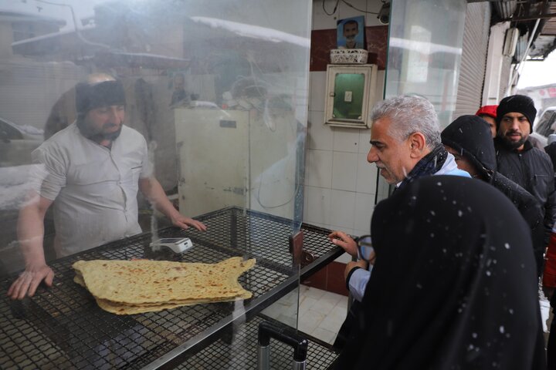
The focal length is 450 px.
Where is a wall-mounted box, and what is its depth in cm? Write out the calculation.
Location: (350, 95)
Edges: (342, 126), (357, 65)
Span in pixels = √((357 - 342)² + (126 - 65)²) = 63 px
Real span ≈ 39.4 cm
Depth = focal length · real span / span in pixels = 450 · 39.4 / 63 = 281.4 cm
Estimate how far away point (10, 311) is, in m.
1.15
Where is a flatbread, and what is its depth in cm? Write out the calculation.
Location: (160, 283)
Edges: (75, 281), (249, 292)
Span in pixels = √((249 - 75)² + (292 - 281)²) = 174 px
Real span ≈ 50.0 cm
Depth = focal length · real span / span in pixels = 450 · 50.0 / 174 = 129.3 cm
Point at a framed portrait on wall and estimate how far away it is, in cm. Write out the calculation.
Location: (351, 33)
Edges: (348, 48), (354, 17)
Span in pixels = √((354 - 348)² + (48 - 17)²) = 32 px
Real span ≈ 19.3 cm
Depth = focal length · real span / span in pixels = 450 · 19.3 / 32 = 271.4 cm
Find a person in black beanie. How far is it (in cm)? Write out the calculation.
Location: (527, 164)
Edges: (510, 97), (554, 368)
Span in pixels = √((554 - 510)² + (368 - 97)²) = 275 px
Real span ≈ 138.4 cm
Depth = focal length · real span / span in pixels = 450 · 138.4 / 275 = 226.5 cm
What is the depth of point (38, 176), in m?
1.21
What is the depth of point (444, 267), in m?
0.93
